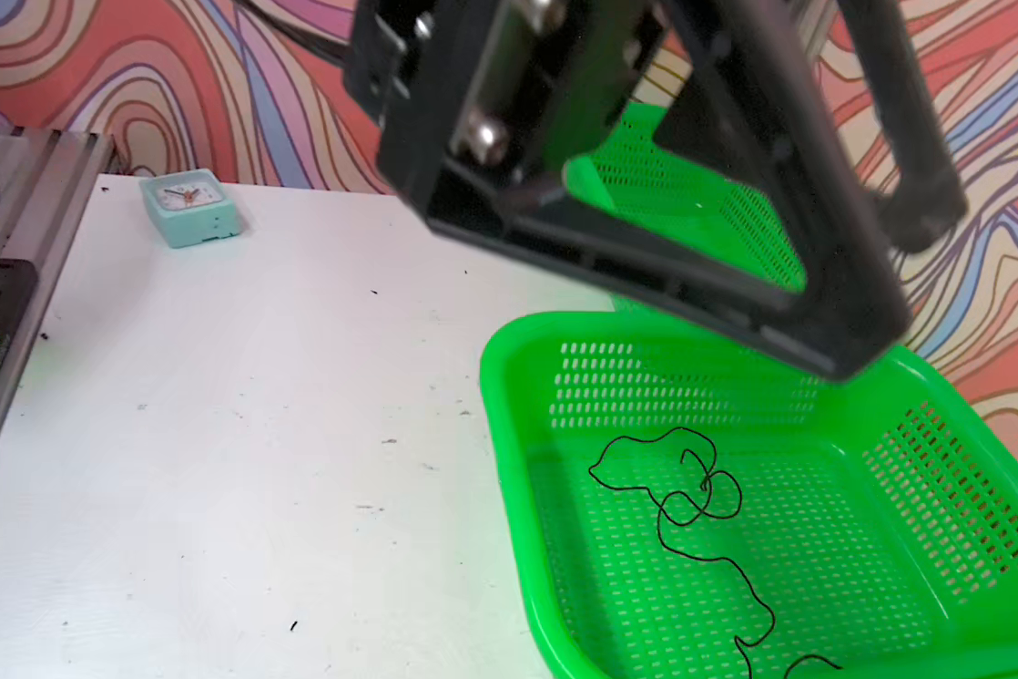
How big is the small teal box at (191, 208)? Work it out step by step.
Physical size ≈ 6.7 cm
Opposite edges: (183, 172), (199, 243)
Size in the image = √((199 - 183)² + (243 - 172)²) = 73 px
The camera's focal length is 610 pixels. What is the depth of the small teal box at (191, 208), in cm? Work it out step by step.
Depth = focal length · physical size / size in the image = 610 · 6.7 / 73 = 56.0 cm
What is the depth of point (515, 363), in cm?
40.1
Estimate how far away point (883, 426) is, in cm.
51.4
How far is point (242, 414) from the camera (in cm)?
43.1
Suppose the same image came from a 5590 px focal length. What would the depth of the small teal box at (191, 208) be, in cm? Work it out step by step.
Depth = focal length · physical size / size in the image = 5590 · 6.7 / 73 = 513.1 cm
